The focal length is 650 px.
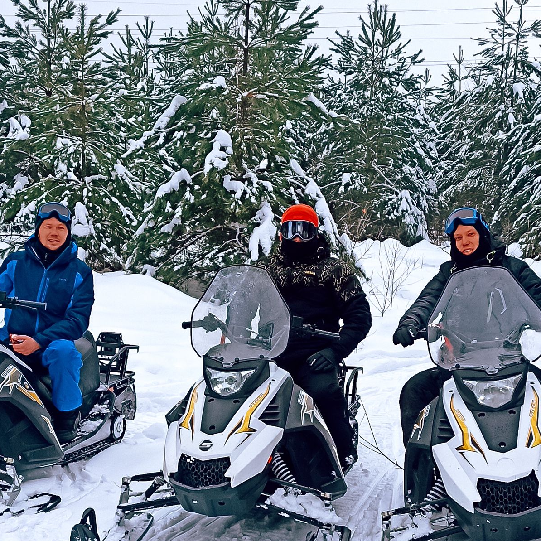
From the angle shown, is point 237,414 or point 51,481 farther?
point 51,481

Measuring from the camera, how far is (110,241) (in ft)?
41.4

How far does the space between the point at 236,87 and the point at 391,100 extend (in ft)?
40.4

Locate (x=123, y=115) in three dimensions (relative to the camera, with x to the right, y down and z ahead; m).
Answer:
(-3.29, -3.45, 14.64)

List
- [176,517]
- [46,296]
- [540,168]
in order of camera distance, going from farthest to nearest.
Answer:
[540,168], [46,296], [176,517]

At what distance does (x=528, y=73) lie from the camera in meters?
23.3

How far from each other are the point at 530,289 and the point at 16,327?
3.40 metres

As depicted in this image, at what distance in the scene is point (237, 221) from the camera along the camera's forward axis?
36.6ft

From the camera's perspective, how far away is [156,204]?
1075cm

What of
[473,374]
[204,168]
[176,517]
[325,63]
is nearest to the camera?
[473,374]

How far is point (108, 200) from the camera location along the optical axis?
12.2 meters

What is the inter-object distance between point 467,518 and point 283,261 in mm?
2191

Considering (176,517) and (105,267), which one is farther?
(105,267)

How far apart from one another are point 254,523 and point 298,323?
1.18 metres

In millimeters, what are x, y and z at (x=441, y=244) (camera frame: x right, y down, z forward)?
(7309, -1104, 28096)

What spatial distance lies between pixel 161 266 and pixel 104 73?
21.7 ft

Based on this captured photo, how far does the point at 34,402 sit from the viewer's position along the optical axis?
4055mm

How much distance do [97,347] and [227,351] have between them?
2.43 m

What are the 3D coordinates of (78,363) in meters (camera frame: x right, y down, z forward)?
(-1.31, 0.63, 4.39)

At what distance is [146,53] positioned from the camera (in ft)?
97.3

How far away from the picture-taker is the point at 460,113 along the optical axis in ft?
84.1

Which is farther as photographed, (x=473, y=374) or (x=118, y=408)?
(x=118, y=408)

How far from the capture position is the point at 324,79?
11.4 m
